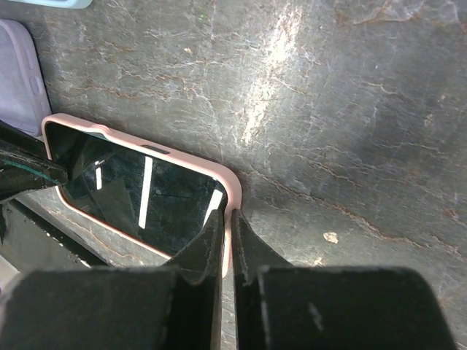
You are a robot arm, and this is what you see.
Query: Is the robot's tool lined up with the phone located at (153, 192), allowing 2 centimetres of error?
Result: No
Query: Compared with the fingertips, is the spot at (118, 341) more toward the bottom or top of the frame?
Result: Bottom
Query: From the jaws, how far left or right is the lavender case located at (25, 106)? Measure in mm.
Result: Left 150 millimetres
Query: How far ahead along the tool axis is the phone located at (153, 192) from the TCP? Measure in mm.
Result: Around 22 millimetres
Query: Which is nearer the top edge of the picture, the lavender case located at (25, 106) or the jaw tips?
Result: The lavender case located at (25, 106)
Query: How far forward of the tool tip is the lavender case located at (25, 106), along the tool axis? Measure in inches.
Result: Around 3.7 inches
